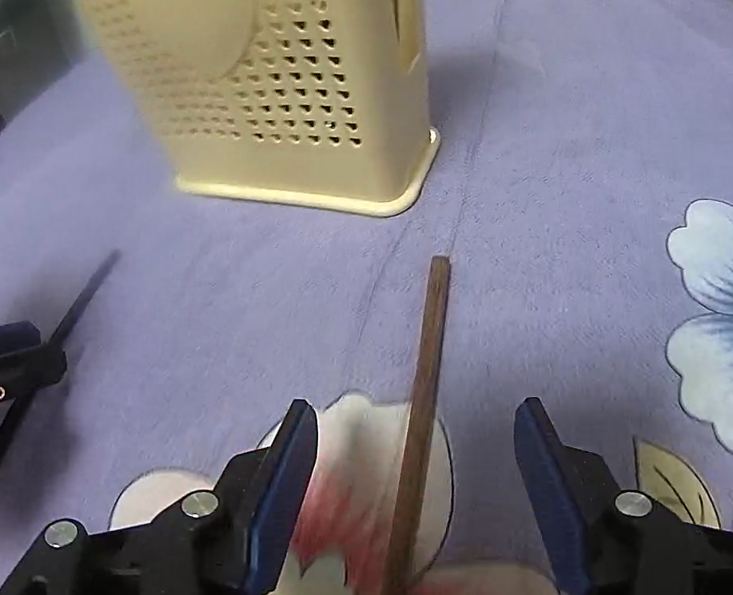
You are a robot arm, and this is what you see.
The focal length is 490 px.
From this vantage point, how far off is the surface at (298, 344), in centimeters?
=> Approximately 17.6 centimeters.
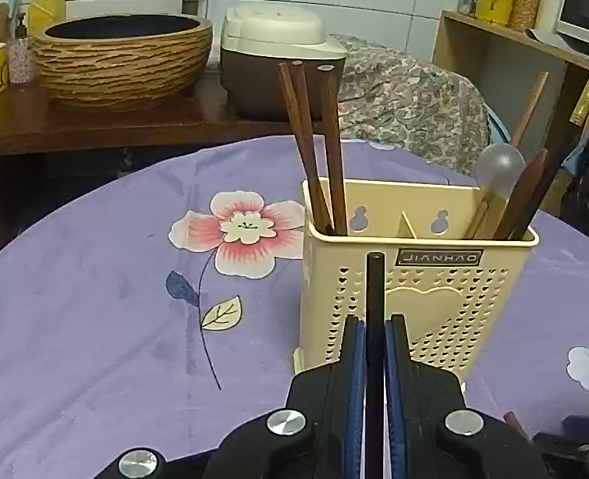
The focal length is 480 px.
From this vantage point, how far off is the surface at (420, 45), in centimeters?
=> Approximately 132.1 centimeters.
